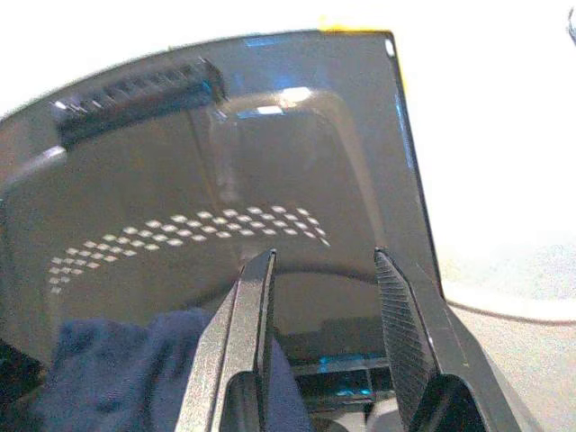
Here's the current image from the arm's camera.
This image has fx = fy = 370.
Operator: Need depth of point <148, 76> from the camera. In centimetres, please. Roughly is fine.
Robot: 31 cm
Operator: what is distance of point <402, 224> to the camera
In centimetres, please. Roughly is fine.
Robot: 29 cm
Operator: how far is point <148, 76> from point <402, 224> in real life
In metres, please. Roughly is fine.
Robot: 0.25 m
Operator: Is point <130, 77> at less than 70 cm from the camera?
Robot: yep
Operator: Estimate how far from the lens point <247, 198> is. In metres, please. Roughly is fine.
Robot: 0.32 m
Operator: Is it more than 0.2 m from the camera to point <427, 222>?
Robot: yep
